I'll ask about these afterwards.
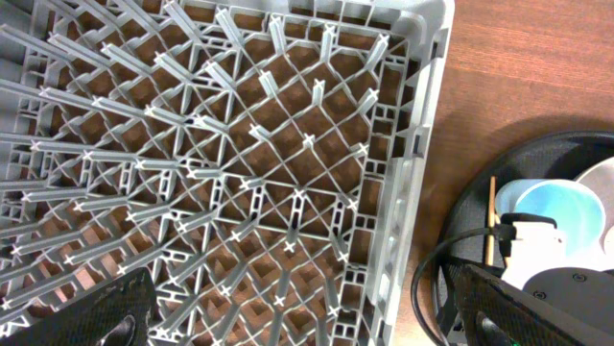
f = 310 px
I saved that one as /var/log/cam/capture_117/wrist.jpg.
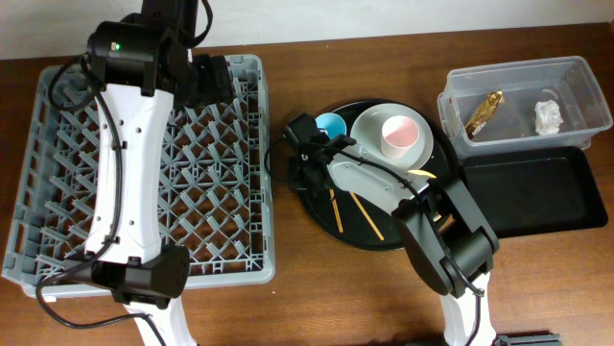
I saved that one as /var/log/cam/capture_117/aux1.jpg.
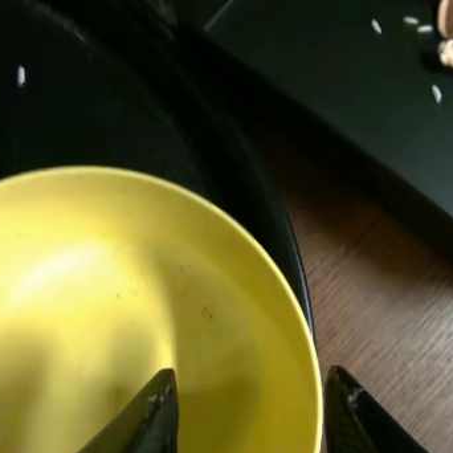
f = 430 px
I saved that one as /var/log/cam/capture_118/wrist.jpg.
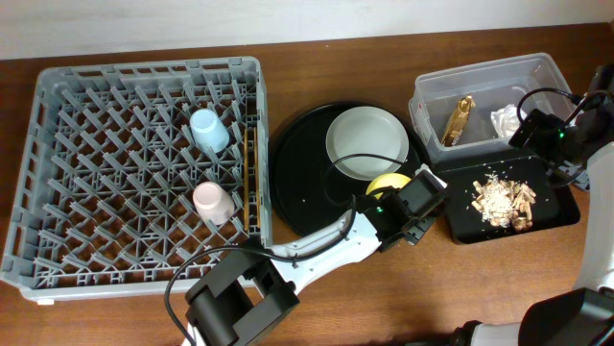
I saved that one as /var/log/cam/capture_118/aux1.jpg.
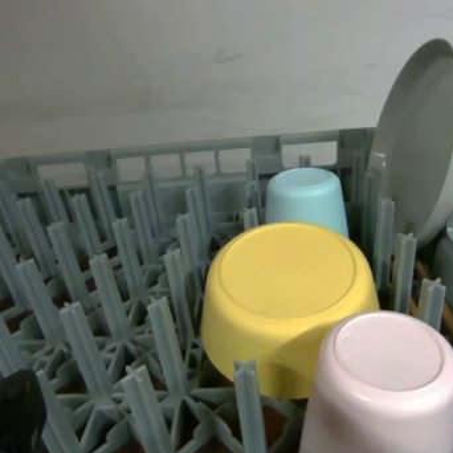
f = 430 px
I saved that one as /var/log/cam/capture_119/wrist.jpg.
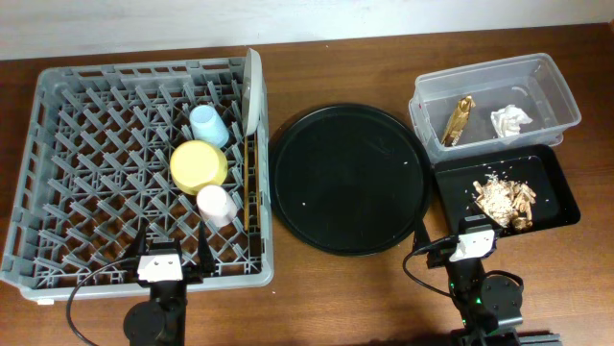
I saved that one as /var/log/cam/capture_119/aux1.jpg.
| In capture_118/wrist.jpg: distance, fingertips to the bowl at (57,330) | 77 mm |
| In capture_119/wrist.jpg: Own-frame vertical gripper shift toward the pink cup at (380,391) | Down |
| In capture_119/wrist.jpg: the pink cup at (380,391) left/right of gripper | Right |
